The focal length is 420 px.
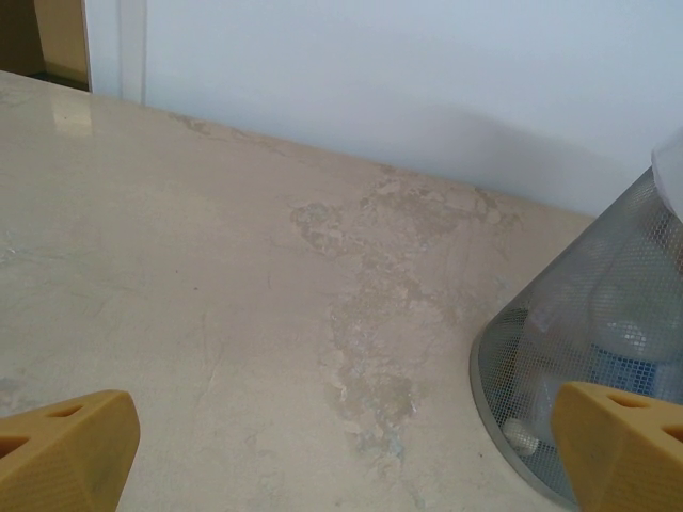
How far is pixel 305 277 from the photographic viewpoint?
1.439ft

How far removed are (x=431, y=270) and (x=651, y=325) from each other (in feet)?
0.871

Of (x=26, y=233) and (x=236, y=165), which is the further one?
(x=236, y=165)

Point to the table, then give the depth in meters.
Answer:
[213, 267], 0.406 meters

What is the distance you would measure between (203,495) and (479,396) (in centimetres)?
26.7

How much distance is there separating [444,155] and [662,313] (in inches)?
16.96

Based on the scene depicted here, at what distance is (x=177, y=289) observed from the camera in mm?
377

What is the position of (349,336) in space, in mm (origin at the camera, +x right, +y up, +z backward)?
(12, -82, -412)

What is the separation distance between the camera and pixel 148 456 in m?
0.289

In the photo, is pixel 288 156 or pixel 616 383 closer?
pixel 616 383

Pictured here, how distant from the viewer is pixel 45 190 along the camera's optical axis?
0.392 meters

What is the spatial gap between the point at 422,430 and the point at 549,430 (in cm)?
10.6

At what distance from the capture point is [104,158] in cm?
44.2

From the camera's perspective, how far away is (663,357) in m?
0.257

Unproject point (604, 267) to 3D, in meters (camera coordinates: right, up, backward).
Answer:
(0.202, -0.011, -0.311)

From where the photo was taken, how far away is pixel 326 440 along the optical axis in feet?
1.117

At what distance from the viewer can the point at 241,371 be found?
0.351 meters
